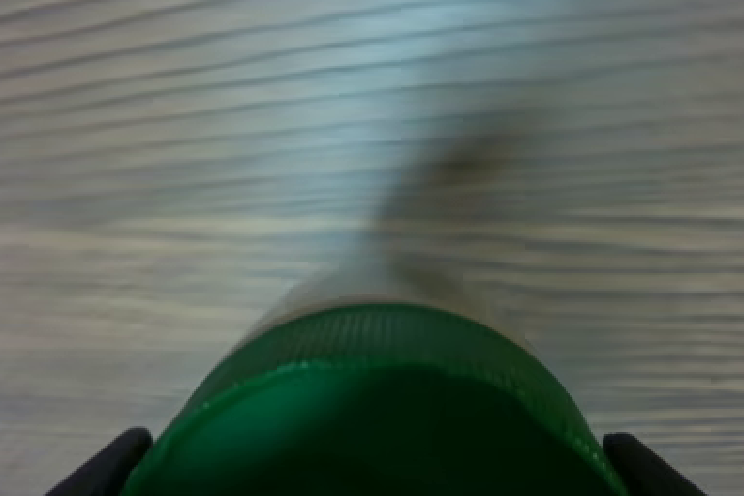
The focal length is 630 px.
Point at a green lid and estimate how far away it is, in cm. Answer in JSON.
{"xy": [376, 454], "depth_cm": 6.8}
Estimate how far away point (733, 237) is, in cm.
21.7
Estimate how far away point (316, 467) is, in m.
0.068
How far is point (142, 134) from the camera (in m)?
0.227
